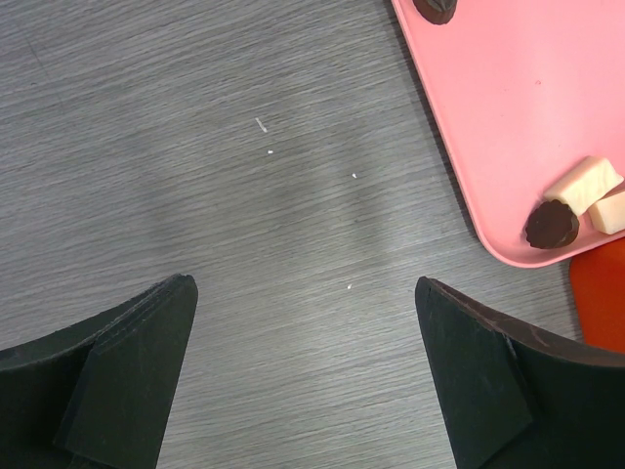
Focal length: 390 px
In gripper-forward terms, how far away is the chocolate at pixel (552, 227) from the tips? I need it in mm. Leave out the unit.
66
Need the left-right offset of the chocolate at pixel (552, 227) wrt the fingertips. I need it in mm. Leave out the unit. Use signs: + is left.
-146
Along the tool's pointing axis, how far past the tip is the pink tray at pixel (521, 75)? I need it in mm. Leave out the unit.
137
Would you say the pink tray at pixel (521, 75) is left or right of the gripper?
right
